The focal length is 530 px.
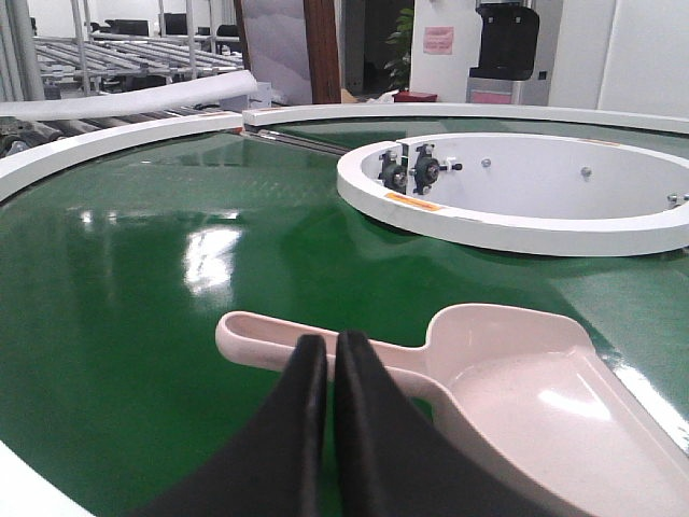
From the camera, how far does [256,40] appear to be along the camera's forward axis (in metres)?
2.133

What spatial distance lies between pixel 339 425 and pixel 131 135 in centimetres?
112.6

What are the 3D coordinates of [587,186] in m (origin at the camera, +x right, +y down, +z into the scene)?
(0.518, -0.097, 1.078)

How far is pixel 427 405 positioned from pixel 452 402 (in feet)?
0.232

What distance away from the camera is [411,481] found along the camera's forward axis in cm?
7.1

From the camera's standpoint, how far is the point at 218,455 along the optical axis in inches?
3.15

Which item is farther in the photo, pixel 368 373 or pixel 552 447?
pixel 552 447

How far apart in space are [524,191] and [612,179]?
0.165 m

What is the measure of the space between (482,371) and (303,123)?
1.183 m

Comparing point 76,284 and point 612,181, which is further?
point 612,181

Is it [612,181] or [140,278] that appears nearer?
[140,278]

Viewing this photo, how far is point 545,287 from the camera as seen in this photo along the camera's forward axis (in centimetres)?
54.8

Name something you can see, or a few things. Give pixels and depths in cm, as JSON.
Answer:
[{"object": "dustpan", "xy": [538, 400], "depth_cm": 37.6}]

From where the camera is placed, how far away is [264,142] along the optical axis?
1.219 metres

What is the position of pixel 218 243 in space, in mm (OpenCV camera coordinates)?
(-134, 11, 641)

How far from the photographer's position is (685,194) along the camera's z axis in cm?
85.4

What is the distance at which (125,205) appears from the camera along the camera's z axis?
2.546 feet

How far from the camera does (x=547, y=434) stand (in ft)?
1.129
